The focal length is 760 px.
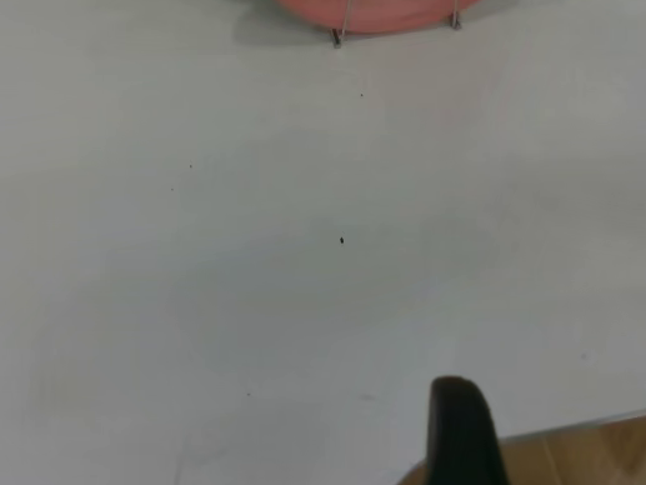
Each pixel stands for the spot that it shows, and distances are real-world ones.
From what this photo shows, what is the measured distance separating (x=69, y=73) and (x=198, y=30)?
9.0cm

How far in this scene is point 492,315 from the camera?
44.1cm

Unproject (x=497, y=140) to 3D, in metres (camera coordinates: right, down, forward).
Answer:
(0.112, -0.065, 0.492)

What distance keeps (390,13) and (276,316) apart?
225 millimetres

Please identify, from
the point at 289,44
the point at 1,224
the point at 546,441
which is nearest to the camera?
the point at 546,441

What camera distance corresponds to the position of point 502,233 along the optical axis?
464 millimetres

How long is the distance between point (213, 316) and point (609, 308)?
0.750ft

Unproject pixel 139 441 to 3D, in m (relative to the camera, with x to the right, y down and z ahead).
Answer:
(-0.098, 0.107, 0.410)

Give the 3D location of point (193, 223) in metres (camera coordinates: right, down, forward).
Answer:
(-0.079, -0.012, 0.466)

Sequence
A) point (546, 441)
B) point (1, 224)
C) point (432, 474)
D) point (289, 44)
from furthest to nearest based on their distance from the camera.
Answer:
point (289, 44) → point (1, 224) → point (546, 441) → point (432, 474)

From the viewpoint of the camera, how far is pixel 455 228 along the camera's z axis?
46.5 centimetres

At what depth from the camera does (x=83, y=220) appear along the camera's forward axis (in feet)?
1.531

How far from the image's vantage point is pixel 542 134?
494 mm

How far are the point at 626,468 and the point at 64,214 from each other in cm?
35.5

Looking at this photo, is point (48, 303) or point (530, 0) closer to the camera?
point (48, 303)

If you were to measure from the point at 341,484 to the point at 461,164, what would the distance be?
210 mm

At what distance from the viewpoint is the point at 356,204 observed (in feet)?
1.548

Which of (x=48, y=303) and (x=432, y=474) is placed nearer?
(x=432, y=474)

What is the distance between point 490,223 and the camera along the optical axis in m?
0.467

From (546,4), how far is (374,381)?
0.297 meters

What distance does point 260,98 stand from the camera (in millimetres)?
505

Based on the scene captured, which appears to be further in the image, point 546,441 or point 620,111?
point 620,111

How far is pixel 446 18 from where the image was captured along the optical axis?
532 mm
